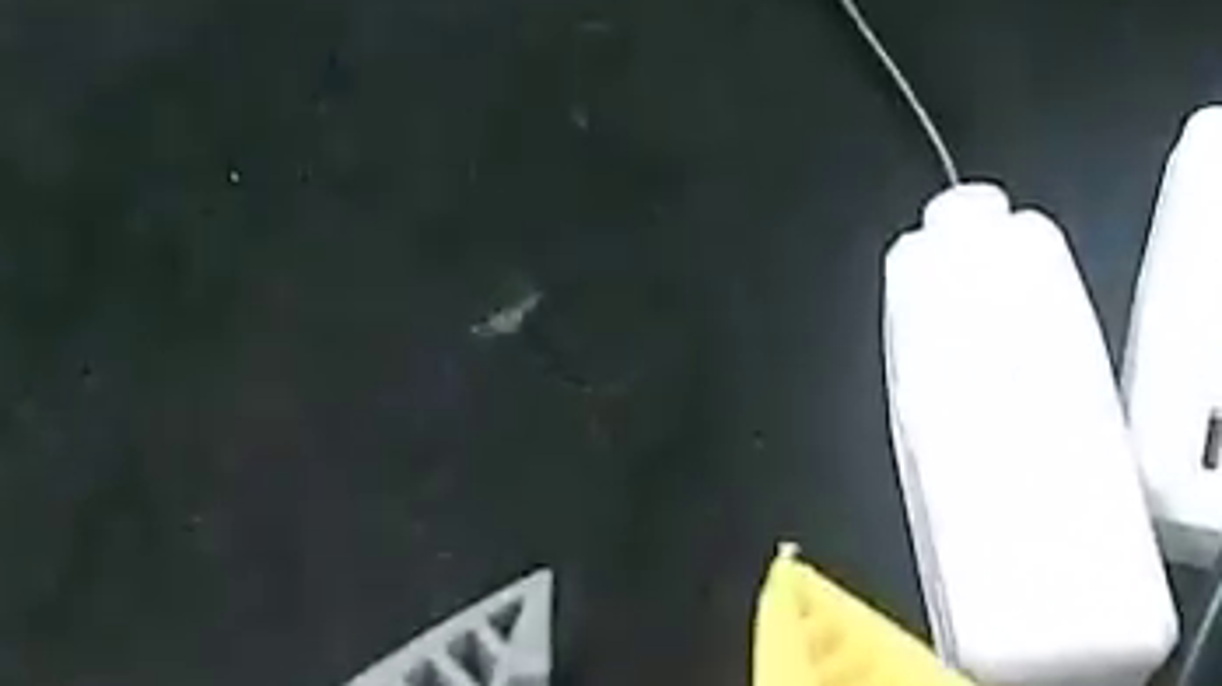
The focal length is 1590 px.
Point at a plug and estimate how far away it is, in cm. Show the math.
Location: (1027, 519)
Opposite edges: (900, 481), (1123, 423)
Apparent size = √((1123 - 900)² + (481 - 423)²) = 230 px
True size ≈ 2.2 cm
Depth = focal length · true size / apparent size = 1590 · 2.2 / 230 = 15.2 cm
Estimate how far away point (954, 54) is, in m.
0.192
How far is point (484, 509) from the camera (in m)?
0.179
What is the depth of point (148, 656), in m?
0.178
